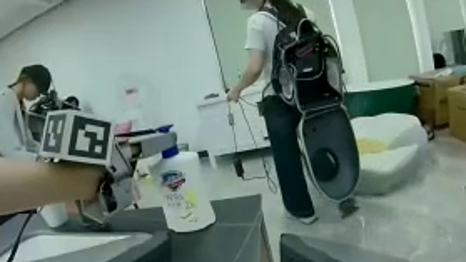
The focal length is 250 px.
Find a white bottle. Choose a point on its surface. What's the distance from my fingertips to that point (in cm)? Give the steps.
Where the fingertips would meet: pixel (203, 231), depth ≈ 10.7 cm
White bottle: pixel (187, 206), depth ≈ 43.2 cm
Forward = object depth - fingertip depth = 43.2 - 10.7 = 32.5 cm
Right of the fingertips ≈ -4.9 cm
Down from the fingertips ≈ 11.4 cm
Distance = √(forward² + right² + down²) = √(32.5² + (-4.9)² + 11.4²) = 34.8 cm
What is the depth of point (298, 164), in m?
1.429
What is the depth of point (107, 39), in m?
3.241
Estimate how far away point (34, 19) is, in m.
3.363
